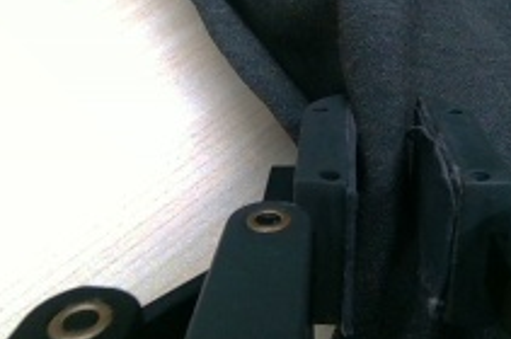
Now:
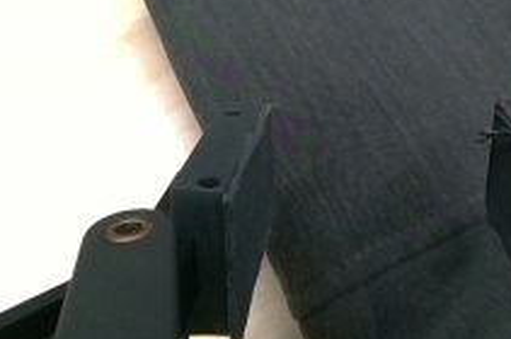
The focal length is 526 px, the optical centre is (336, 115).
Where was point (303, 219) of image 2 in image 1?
moved
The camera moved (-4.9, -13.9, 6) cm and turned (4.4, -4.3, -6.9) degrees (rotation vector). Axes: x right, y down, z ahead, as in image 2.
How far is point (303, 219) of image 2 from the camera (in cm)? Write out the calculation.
In image 1: it moved, so can't triangulate
Estimated depth ≈ 10.7 cm
